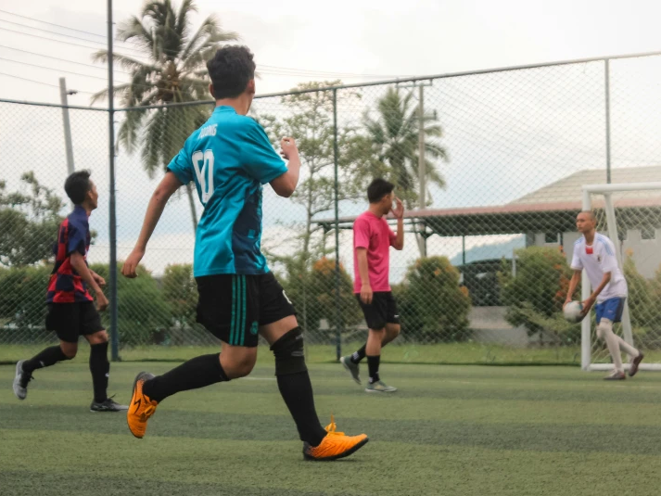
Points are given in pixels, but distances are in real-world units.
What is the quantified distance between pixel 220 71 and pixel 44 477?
1.95 metres

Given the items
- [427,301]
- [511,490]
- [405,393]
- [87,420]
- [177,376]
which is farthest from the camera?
[427,301]

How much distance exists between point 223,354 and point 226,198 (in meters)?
0.69

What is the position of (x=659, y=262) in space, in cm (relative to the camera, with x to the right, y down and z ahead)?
(390, 18, 1102)

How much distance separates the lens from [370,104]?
12.2 m

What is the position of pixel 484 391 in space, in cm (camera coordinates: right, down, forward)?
(136, 127, 821)

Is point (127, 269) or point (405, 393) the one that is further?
point (405, 393)

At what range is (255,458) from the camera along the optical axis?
448cm

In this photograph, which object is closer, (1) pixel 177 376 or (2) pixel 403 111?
(1) pixel 177 376

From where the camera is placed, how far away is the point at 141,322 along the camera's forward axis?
46.4ft

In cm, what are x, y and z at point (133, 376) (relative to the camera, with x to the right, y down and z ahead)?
(-221, 145, 1051)

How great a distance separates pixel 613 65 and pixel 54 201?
26.0 feet

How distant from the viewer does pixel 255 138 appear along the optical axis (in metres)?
4.19

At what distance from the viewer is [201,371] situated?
422cm

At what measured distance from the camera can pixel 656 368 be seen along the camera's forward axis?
34.7ft

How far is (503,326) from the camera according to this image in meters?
12.4

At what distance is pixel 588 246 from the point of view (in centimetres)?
979

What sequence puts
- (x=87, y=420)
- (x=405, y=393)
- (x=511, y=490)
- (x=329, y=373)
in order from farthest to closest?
1. (x=329, y=373)
2. (x=405, y=393)
3. (x=87, y=420)
4. (x=511, y=490)

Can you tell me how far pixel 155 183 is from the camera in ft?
45.0

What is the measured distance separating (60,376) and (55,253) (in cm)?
382

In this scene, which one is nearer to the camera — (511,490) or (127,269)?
(511,490)

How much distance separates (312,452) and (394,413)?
223 cm

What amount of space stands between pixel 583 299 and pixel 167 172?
22.9 ft
